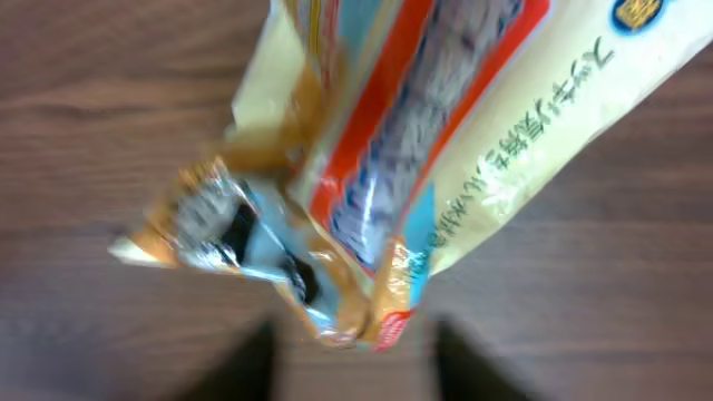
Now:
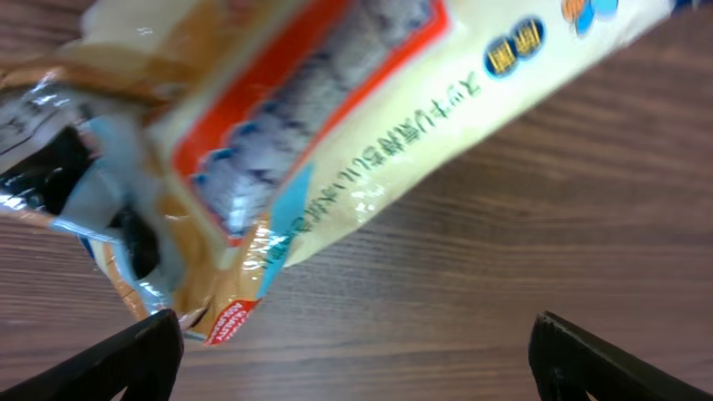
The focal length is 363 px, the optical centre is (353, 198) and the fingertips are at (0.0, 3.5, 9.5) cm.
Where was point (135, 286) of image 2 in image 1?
[306, 312]
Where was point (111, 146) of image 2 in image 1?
[266, 208]
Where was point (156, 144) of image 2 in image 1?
[295, 200]
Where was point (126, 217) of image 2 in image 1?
[288, 260]
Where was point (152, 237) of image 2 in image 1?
[309, 273]
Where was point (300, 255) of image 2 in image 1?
[444, 265]
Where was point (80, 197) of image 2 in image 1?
[256, 250]
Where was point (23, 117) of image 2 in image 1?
[213, 199]
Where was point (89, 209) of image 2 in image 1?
[264, 258]
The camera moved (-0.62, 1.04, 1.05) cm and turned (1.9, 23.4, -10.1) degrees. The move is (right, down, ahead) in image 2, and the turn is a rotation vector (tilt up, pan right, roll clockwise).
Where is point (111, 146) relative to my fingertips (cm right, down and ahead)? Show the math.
Match in image 1: (266, 208)
Lens distortion: small
Without the rotation = (266, 208) rotated by (-1.9, -23.4, 10.1) degrees = (80, 190)
Parallax in y = 190 - 146 = 44 px
Pixels from centre = 190 - 198 = -8 px
Depth = (focal length × move down - pixels from centre × move ahead) / parallax = (363 × 1.04 - (-8) × 1.05) / 44 = (377.52 - (-8.4)) / 44 = 385.92 / 44 = 8.8 cm
Right of the camera = (x - centre x) × depth / focal length = (111 - 353) × 8.8 / 363 = -5.9 cm
Down from the camera = (y - centre y) × depth / focal length = (146 - 198) × 8.8 / 363 = -1.3 cm
Offset = (right, down, depth) - fingertips = (-5.9, -1.3, 8.8) - (0.0, 3.5, 9.5) = (-5.9, -4.8, -0.7) cm
Would the fingertips close on that exact spot? no
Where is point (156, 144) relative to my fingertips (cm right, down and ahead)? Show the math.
Match in image 1: (295, 200)
Lens distortion: small
Without the rotation = (295, 200) rotated by (-1.9, -23.4, 10.1) degrees = (122, 187)
Parallax in y = 187 - 144 = 43 px
Pixels from centre = 187 - 198 = -11 px
Depth = (focal length × move down - pixels from centre × move ahead) / parallax = (363 × 1.04 - (-11) × 1.05) / 43 = (377.52 - (-11.55)) / 43 = 389.07 / 43 = 9.0 cm
Right of the camera = (x - centre x) × depth / focal length = (156 - 353) × 9.0 / 363 = -4.9 cm
Down from the camera = (y - centre y) × depth / focal length = (144 - 198) × 9.0 / 363 = -1.3 cm
Offset = (right, down, depth) - fingertips = (-4.9, -1.3, 9.0) - (0.0, 3.5, 9.5) = (-4.9, -4.8, -0.5) cm
Would the fingertips close on that exact spot? no
